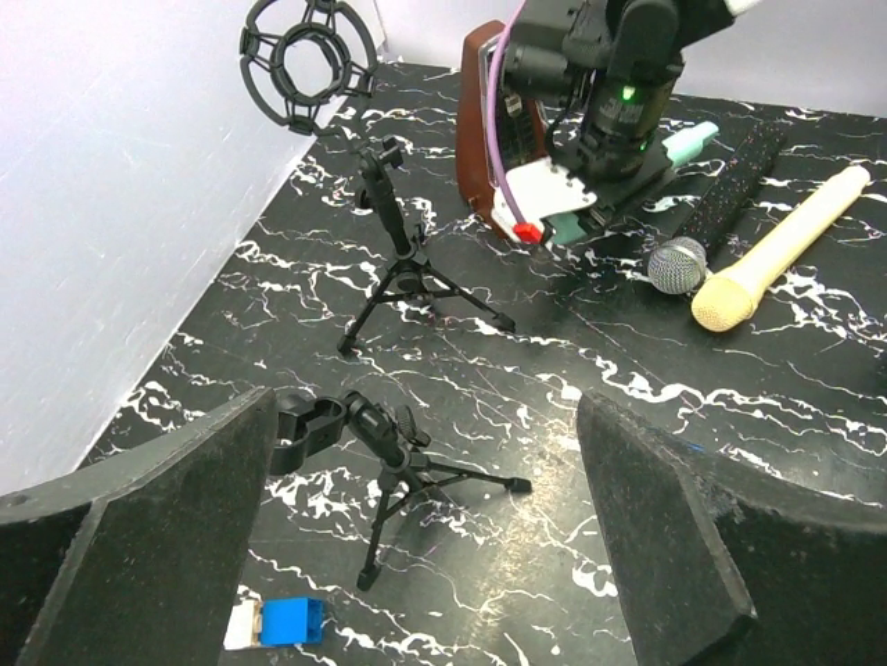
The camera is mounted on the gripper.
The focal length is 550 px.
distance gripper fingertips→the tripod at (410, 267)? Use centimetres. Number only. 37.4
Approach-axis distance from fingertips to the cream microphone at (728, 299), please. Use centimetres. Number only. 24.7
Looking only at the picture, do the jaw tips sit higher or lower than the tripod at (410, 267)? lower
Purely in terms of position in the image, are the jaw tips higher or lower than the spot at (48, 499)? higher
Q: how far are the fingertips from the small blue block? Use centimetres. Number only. 35.8
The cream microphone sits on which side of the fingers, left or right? right
